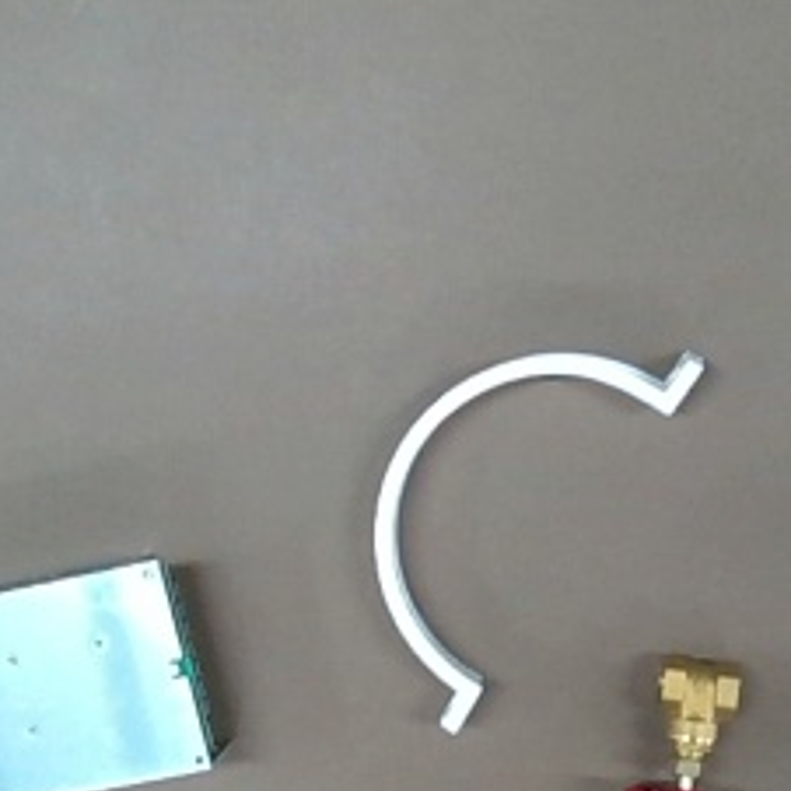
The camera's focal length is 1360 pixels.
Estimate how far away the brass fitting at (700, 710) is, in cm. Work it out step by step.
Real span ~ 5.4 cm
Opposite edges: (700, 659), (700, 775)
Span in the image = 775 - 659 = 116 px
Distance = focal length * real span / span in the image = 1360 * 5.4 / 116 = 63.3 cm
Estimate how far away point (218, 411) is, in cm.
62.1
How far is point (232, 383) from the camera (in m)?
0.62
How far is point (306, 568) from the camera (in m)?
0.63
